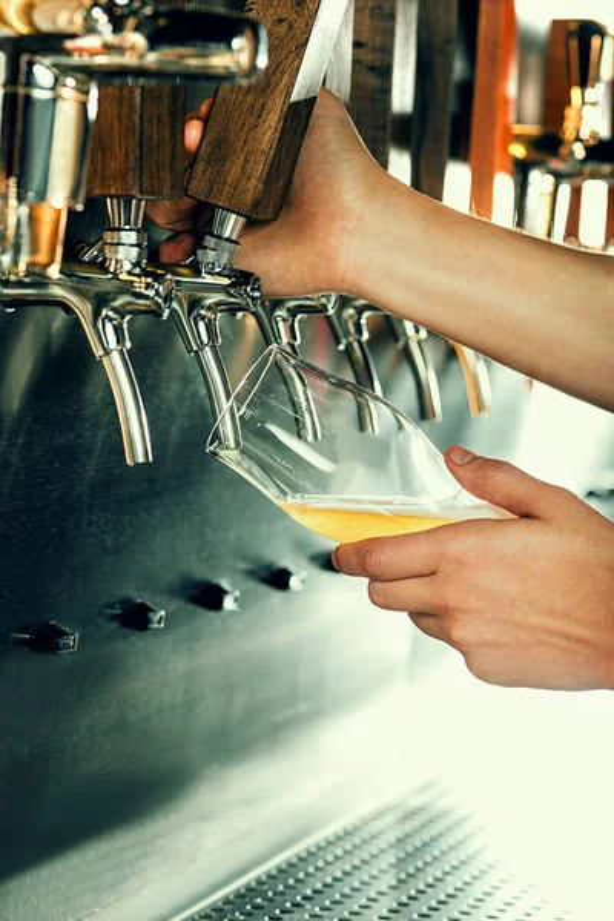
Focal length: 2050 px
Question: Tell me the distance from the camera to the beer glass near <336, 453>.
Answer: 40 inches

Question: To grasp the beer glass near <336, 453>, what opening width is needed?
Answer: 3 inches

